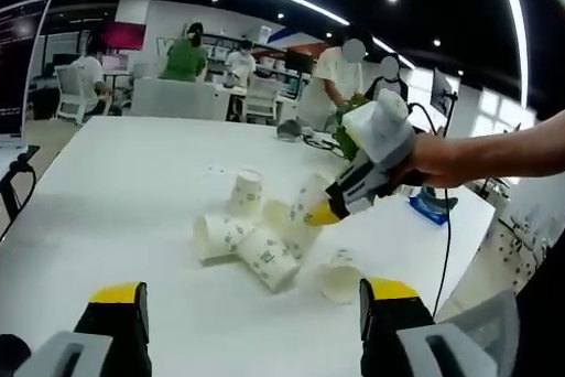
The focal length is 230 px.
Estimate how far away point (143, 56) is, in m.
3.83
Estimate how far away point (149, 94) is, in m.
1.03
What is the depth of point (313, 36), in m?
5.36
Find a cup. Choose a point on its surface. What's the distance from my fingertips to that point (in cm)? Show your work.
Where the fingertips would meet: pixel (247, 265), depth ≈ 12.4 cm
Cup: pixel (264, 252), depth ≈ 33.1 cm
Forward = object depth - fingertip depth = 33.1 - 12.4 = 20.7 cm
Right of the fingertips ≈ 2.1 cm
Down from the fingertips ≈ 6.4 cm
Distance = √(forward² + right² + down²) = √(20.7² + 2.1² + 6.4²) = 21.8 cm
